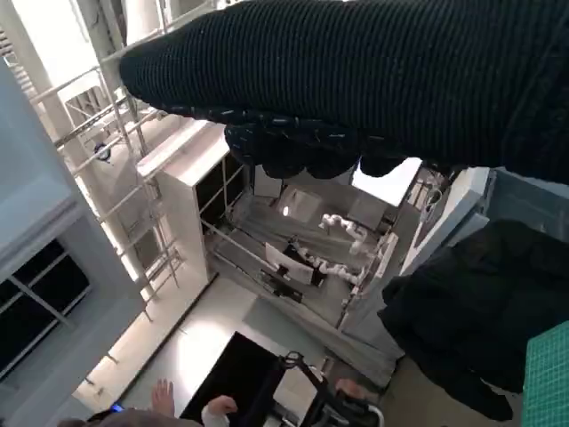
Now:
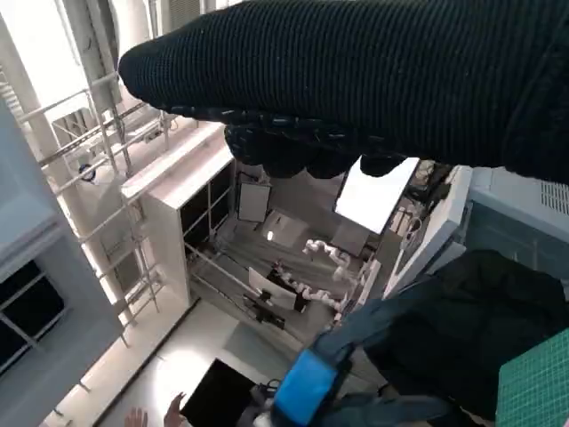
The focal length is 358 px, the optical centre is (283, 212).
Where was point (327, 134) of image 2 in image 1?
on the gripper
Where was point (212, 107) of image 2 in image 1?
on the gripper
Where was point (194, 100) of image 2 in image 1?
on the gripper
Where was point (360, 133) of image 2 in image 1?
on the gripper
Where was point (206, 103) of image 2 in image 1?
on the gripper
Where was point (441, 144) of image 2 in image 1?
on the gripper
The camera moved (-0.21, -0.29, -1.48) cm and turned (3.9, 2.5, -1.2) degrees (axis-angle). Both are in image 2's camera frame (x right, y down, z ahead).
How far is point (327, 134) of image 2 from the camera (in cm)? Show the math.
Match in image 1: it moves with the camera, so can't triangulate
Depth by eye: about 8.0 cm
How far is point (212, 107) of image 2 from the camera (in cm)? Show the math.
Match in image 1: it moves with the camera, so can't triangulate
Depth by eye: about 8.6 cm
